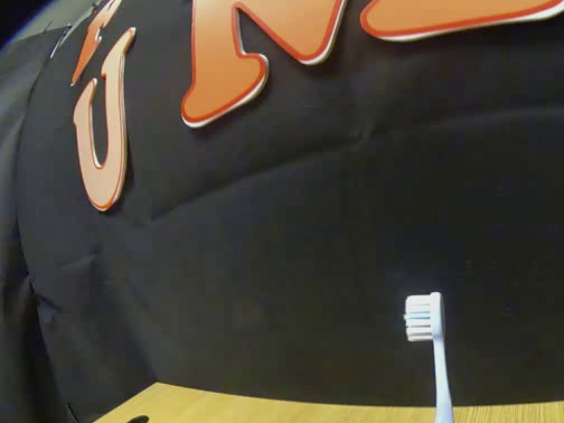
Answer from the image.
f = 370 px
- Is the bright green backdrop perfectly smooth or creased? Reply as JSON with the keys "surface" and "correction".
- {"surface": "creased", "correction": "The backdrop is black, not bright green."}
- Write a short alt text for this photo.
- A pale toothbrush stands upright near a wooden surface, in front of a dark backdrop with orange letters.
- The black booth wall at (x=497, y=253) closer than the point at (x=317, y=109)?
- yes
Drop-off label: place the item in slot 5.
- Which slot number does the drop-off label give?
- The label gives slot 5.
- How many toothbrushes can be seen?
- There is one toothbrush.
